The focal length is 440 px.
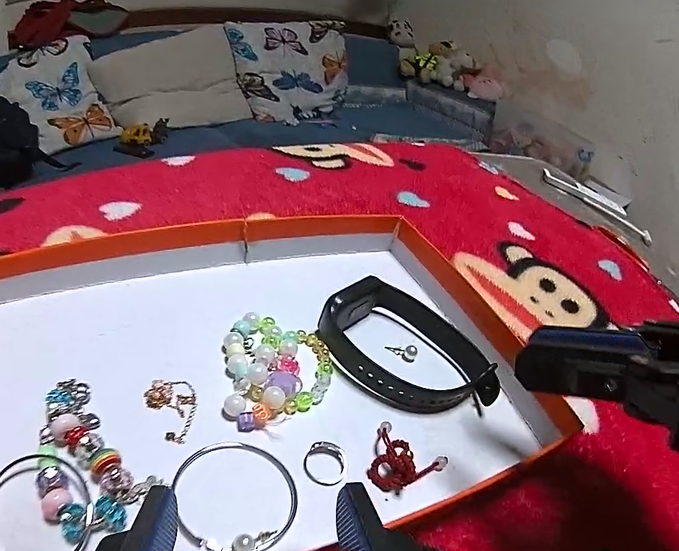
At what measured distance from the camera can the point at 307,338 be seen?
23.0 centimetres

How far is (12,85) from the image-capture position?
113.3 centimetres

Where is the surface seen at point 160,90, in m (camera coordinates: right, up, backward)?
(-0.632, 0.746, -1.497)

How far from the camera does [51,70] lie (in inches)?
48.06

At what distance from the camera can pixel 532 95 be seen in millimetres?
1917

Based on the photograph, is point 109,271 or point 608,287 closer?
point 109,271

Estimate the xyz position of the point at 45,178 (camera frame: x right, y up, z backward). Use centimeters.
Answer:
(-81.2, 33.0, -105.7)

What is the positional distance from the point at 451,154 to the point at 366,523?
0.570 m

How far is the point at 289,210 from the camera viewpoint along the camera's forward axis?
1.146 feet

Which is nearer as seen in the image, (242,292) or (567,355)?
(567,355)

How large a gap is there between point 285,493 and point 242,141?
4.715 ft

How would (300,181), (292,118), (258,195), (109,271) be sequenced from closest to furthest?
1. (109,271)
2. (258,195)
3. (300,181)
4. (292,118)

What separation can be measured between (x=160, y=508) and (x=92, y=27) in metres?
1.920

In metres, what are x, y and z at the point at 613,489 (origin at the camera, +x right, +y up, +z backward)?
(0.168, -0.109, -0.201)

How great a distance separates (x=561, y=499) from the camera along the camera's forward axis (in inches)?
7.46

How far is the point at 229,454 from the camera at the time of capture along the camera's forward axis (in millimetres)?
167

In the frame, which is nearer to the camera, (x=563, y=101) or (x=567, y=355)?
(x=567, y=355)

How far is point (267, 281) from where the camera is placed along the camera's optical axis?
0.873 ft

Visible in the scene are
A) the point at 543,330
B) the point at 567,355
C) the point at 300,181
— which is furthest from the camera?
the point at 300,181

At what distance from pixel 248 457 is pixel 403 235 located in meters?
0.201

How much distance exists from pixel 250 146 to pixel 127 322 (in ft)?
4.261

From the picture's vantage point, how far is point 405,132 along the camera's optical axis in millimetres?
1820

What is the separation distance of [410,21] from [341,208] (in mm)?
2504
